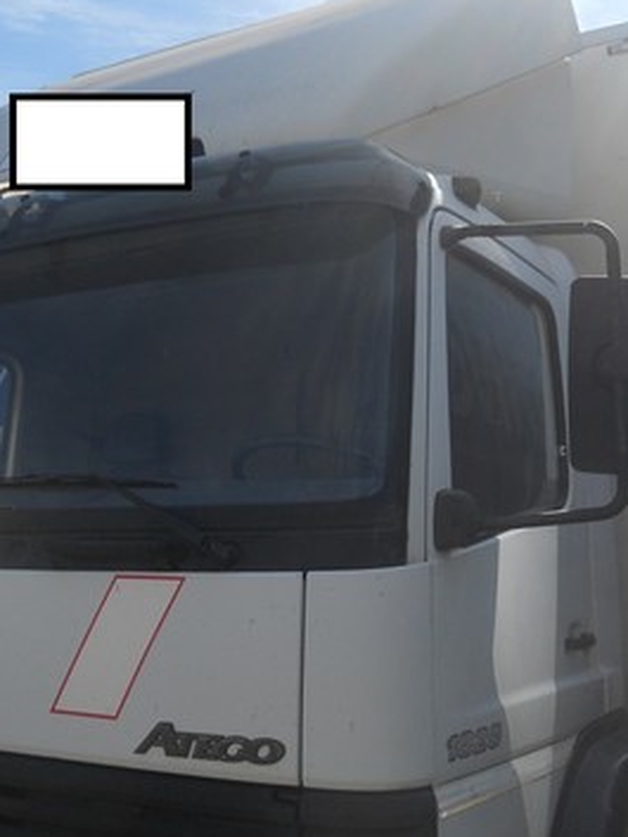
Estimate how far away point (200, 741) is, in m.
2.173
